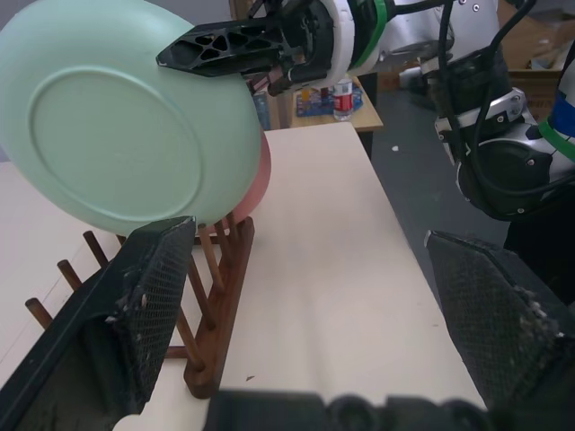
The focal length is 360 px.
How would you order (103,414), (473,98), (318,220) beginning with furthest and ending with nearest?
(318,220) > (473,98) > (103,414)

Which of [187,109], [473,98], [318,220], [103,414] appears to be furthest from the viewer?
[318,220]

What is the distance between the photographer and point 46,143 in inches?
8.11

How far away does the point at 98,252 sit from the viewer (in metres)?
0.253

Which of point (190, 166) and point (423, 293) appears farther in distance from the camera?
point (423, 293)

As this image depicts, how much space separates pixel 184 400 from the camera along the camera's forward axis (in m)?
0.259

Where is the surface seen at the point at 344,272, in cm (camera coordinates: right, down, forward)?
(5.5, 5.3, 34.3)

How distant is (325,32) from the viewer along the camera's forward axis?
0.197 meters

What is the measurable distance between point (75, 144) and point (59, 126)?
0.012 meters

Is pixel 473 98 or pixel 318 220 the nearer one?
pixel 473 98

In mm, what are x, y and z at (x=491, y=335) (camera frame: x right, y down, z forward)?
(42, 24, 72)

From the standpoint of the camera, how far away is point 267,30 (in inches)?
7.91

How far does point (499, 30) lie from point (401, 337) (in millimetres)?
246

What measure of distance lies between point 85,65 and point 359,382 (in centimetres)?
26.1

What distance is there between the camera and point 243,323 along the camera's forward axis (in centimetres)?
30.9

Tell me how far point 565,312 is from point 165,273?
7.8cm

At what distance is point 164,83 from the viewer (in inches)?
7.35

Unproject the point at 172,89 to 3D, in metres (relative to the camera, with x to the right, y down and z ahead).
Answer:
(-0.061, -0.069, 0.189)

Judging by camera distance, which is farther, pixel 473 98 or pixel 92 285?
pixel 473 98

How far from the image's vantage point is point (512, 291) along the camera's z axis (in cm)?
6.7

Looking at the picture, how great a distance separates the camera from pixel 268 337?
0.967 feet

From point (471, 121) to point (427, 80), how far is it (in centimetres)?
5.1

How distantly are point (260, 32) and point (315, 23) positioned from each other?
0.032m
